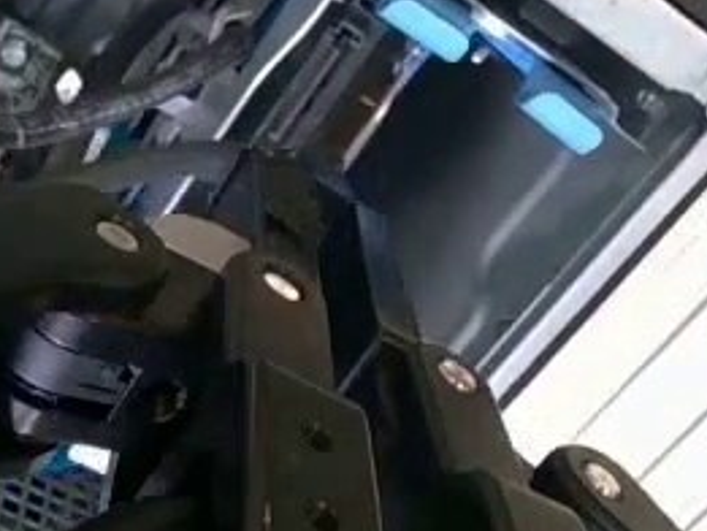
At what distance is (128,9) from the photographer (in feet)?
1.06

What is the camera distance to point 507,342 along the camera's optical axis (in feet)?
0.71

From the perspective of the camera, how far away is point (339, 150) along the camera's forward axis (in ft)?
0.66

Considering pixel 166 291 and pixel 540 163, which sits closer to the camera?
pixel 166 291

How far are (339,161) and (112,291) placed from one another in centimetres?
10.6

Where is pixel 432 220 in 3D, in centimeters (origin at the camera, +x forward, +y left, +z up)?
(27.0, -1.9, 1.1)

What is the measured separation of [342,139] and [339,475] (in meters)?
0.12

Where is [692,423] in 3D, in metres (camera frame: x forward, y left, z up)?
(0.448, -0.138, -0.065)

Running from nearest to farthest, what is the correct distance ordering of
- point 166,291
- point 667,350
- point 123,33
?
1. point 166,291
2. point 123,33
3. point 667,350

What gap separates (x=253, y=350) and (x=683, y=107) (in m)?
0.12

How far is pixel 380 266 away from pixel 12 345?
0.06 metres

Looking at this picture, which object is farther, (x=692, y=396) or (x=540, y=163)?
(x=692, y=396)

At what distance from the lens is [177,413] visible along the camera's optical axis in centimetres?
10.9

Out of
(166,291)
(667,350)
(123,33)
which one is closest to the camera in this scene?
(166,291)

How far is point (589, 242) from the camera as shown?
210 mm

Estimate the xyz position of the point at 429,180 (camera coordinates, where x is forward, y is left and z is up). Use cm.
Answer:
(28.2, -1.9, 2.2)

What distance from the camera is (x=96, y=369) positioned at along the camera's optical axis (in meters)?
0.10

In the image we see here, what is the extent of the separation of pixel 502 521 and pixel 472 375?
3.6cm

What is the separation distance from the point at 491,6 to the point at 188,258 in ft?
0.31

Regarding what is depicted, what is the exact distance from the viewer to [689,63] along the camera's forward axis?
0.18 metres

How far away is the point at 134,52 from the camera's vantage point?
240 mm

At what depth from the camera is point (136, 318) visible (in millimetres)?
104
